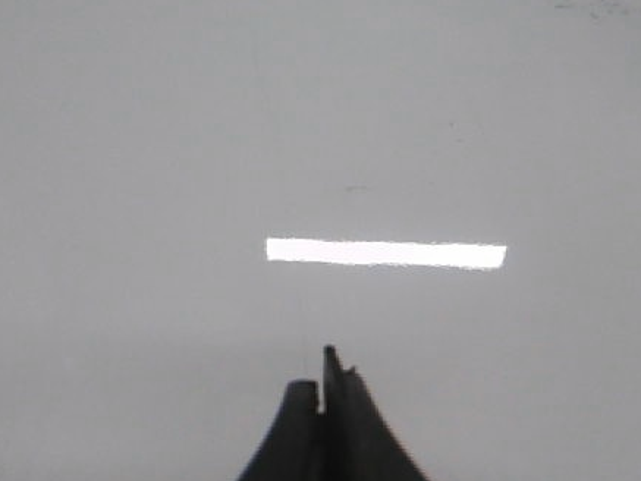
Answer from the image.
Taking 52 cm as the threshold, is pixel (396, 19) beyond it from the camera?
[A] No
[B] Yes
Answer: [A]
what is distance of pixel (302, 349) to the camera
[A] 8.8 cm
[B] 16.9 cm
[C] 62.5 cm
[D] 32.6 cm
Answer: [D]
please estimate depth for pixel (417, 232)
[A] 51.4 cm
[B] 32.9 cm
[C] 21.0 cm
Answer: [B]
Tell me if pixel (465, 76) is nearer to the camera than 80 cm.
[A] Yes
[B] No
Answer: [A]
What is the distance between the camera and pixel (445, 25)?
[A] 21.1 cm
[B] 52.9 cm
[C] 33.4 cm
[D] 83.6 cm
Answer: [C]
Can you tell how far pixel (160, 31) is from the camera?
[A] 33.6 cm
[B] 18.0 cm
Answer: [A]
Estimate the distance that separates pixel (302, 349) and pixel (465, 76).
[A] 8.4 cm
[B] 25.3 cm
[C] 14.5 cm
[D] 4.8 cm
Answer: [C]
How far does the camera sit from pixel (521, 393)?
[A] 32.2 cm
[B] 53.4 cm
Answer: [A]
